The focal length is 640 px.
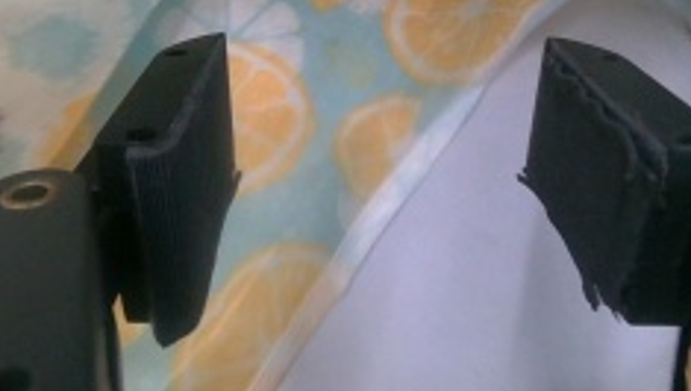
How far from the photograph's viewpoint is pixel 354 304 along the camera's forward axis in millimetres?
165

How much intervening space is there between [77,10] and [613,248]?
0.517ft

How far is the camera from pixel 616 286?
0.091 meters

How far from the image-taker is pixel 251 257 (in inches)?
6.48

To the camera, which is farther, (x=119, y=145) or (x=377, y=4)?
(x=377, y=4)

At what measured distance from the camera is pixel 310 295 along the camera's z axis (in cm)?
16.4

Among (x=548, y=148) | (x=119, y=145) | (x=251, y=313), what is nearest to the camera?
(x=119, y=145)

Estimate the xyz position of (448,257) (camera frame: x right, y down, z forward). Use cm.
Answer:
(2.7, 1.6, 17.0)

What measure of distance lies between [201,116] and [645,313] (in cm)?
6.9

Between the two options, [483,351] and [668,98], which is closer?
[668,98]

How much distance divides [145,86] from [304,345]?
0.287ft

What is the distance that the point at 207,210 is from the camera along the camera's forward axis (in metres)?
0.097

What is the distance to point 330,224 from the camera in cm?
17.0

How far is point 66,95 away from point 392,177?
9.5 cm

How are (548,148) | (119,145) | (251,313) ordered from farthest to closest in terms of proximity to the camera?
(251,313) → (548,148) → (119,145)

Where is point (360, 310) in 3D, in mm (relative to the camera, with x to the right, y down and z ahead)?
(4, 29, 164)

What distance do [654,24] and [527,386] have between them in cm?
11.7

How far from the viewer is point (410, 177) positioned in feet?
0.578

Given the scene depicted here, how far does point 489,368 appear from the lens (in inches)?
6.34

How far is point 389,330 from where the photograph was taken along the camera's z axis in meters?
0.163

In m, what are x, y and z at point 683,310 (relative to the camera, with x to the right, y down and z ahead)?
(0.046, 0.016, 0.089)

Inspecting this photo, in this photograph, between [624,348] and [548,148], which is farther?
[624,348]
